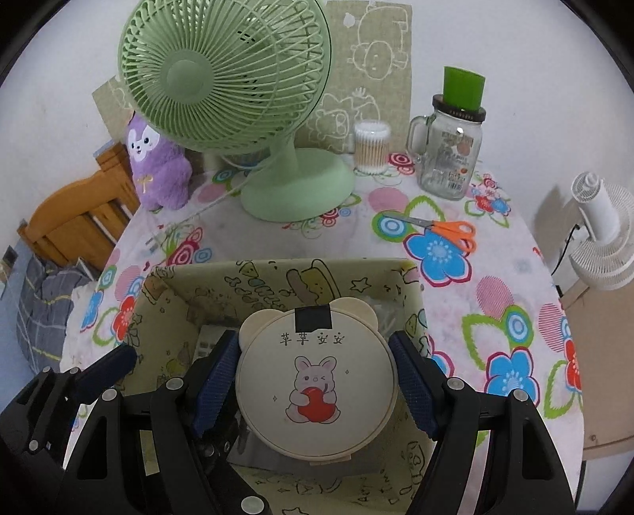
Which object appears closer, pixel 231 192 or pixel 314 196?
pixel 314 196

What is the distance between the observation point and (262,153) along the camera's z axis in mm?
392

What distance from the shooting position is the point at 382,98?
31.9cm

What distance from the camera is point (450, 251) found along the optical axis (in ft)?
0.848

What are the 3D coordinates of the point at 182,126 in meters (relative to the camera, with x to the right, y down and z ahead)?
(-0.125, -0.136, 0.175)

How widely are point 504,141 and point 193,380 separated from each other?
0.592 meters

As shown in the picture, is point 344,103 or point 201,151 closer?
point 201,151

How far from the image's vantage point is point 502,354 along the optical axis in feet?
0.596

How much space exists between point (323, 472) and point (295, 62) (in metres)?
0.314

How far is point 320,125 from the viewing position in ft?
1.212

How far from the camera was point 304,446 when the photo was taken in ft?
0.282

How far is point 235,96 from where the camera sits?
147 mm

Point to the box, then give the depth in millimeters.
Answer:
(166,293), 172 millimeters

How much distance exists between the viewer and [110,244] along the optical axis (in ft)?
1.975

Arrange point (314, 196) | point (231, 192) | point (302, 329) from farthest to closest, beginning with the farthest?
point (231, 192) → point (314, 196) → point (302, 329)

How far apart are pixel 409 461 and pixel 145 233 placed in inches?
18.44

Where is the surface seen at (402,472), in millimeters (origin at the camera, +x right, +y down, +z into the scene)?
(48, 111, 94)

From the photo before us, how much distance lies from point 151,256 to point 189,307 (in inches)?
7.61
